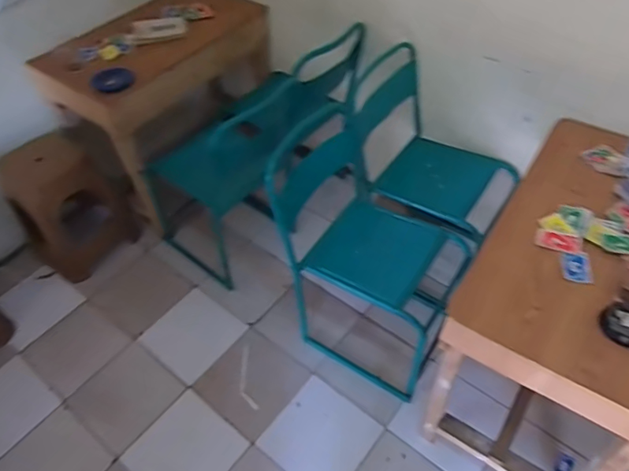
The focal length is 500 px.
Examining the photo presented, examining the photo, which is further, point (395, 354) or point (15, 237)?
point (15, 237)

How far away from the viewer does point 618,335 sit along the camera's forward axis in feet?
3.254

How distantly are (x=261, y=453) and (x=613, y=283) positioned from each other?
3.582ft

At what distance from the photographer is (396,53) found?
1555mm

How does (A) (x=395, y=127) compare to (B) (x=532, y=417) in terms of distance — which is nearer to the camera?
(B) (x=532, y=417)

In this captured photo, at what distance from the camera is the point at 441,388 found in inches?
48.55

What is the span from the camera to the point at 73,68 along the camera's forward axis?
1759 mm

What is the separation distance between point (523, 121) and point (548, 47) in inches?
8.99

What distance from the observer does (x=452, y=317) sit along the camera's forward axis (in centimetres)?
103.5

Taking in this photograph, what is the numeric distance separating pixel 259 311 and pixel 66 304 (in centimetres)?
77.1

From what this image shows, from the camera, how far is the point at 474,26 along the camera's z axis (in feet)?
5.201

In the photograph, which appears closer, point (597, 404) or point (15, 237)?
point (597, 404)

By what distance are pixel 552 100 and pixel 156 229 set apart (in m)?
1.578

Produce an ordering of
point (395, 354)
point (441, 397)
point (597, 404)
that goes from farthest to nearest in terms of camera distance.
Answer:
point (395, 354) → point (441, 397) → point (597, 404)

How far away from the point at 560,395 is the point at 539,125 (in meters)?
0.946

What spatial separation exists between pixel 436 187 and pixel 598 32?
65.2 cm

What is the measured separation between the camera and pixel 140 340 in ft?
5.905

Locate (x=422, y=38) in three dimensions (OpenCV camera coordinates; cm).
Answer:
(36.0, -65.4, 165.4)

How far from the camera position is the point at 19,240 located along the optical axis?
2137 millimetres

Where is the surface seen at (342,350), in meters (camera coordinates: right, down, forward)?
(0.101, 0.418, 1.802)

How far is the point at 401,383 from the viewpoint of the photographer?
1.730 meters

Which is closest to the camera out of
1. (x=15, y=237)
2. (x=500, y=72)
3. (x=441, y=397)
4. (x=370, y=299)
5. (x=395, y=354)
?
(x=441, y=397)

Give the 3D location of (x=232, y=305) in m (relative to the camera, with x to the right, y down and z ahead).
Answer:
(-0.310, 0.263, 1.875)
